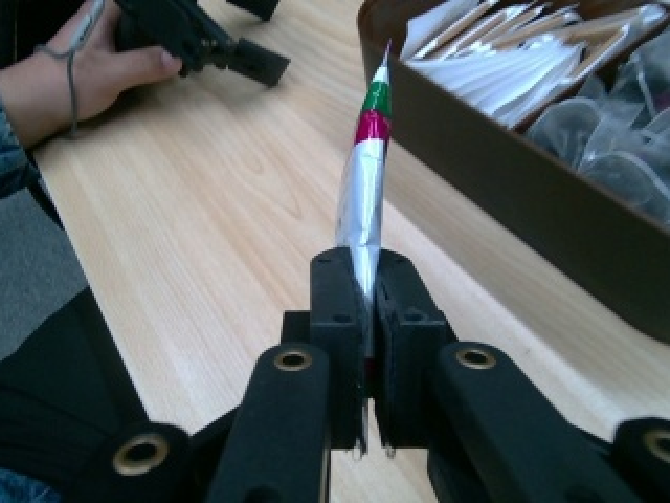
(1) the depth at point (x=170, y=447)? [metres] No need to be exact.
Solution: Roughly 0.06 m.
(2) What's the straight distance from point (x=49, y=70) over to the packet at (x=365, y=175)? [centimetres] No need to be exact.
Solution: Close to 31 cm.
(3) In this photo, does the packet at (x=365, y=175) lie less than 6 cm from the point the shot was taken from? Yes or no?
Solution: no
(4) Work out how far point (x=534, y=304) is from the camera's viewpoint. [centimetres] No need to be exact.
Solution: Looks like 22 cm.
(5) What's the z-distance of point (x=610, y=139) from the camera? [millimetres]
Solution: Point (x=610, y=139) sits about 195 mm away.
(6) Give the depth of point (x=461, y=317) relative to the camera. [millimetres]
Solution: I'd say 220 mm.
